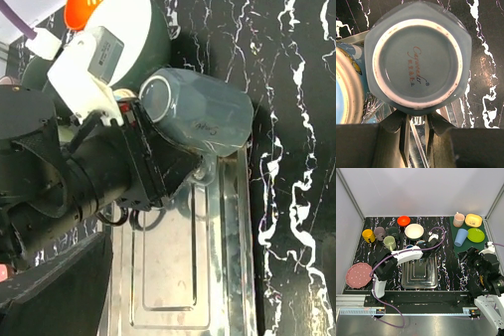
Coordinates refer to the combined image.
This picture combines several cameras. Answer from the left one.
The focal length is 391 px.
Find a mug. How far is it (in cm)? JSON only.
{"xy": [197, 112], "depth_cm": 37.6}
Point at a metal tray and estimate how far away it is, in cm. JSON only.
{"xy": [187, 316], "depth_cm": 45.6}
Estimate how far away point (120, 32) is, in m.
0.538
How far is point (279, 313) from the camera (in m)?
0.393
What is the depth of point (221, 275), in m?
0.441
